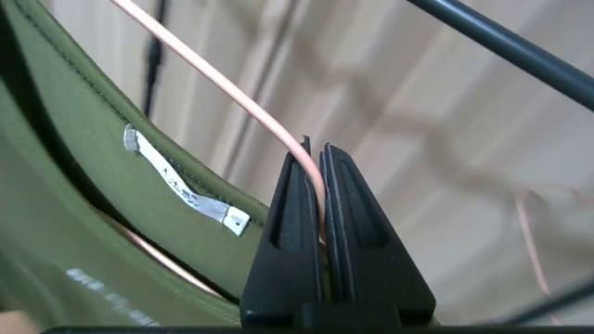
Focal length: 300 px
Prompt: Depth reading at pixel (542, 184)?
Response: 48.8 centimetres

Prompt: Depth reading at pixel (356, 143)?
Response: 63.0 centimetres

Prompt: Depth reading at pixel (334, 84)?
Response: 58.7 centimetres

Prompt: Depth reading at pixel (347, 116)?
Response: 60.6 centimetres

